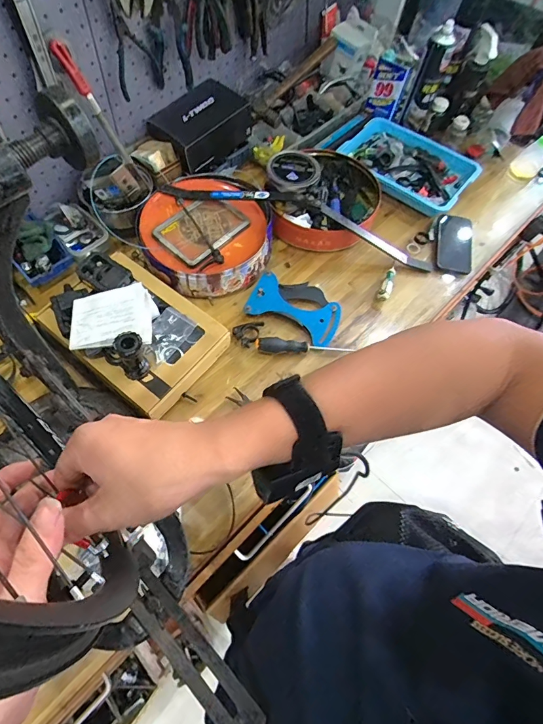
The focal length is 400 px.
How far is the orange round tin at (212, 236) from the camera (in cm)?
87.7
